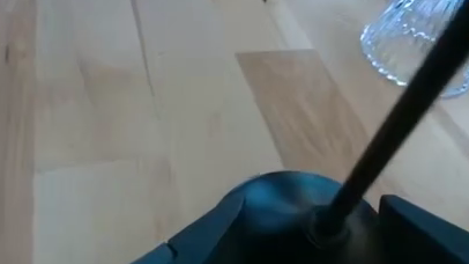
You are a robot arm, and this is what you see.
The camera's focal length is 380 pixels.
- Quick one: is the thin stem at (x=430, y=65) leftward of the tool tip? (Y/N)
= N.
